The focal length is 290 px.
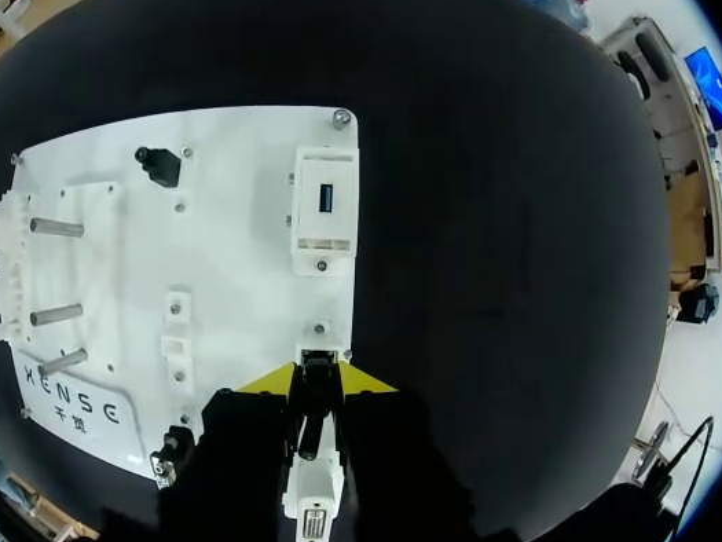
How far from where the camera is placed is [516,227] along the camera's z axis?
169 millimetres

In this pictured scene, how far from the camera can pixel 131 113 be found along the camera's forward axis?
0.126 m

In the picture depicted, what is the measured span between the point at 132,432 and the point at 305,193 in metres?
0.192

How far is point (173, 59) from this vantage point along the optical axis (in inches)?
5.08

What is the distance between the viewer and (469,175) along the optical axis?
16.2 cm

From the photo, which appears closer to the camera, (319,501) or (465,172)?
(319,501)

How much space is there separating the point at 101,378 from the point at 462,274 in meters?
0.241

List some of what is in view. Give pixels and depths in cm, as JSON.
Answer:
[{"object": "small socket fitting", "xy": [319, 341], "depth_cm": 13.8}, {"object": "white board", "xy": [248, 146], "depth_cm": 13.7}, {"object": "Ethernet plug", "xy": [314, 413], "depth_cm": 9.0}, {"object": "larger socket block", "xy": [322, 208], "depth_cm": 12.4}]

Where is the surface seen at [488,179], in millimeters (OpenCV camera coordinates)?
(82, -56, 165)

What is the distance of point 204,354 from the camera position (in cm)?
13.6

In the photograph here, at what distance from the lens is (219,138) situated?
0.439 ft

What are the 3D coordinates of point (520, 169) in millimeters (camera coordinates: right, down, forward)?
(110, -67, 168)

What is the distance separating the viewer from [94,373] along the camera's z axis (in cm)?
12.2

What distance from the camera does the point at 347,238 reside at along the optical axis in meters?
0.126

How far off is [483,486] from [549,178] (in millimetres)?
246

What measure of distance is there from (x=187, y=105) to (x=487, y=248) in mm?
204

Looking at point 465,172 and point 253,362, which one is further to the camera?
point 465,172
